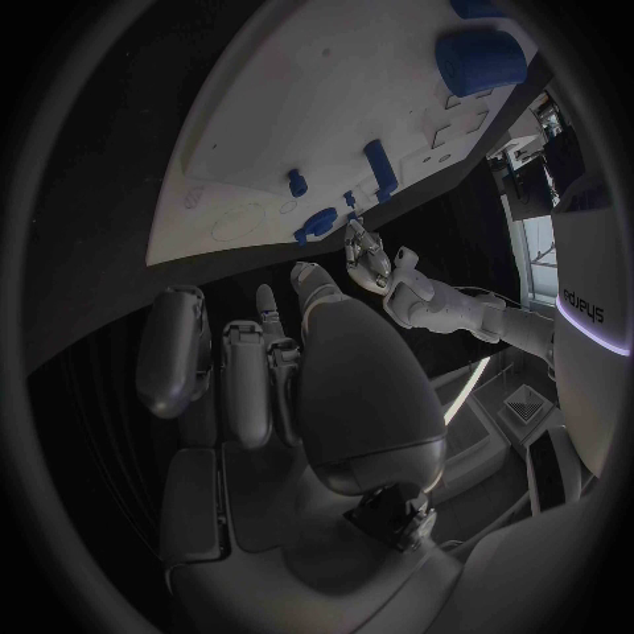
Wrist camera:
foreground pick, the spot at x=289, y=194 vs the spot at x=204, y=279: spot at x=289, y=194
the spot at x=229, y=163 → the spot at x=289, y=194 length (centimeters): 7.6
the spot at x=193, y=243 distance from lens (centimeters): 15.4
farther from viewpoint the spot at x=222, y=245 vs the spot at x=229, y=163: spot at x=222, y=245
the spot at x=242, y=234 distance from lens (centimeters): 20.1
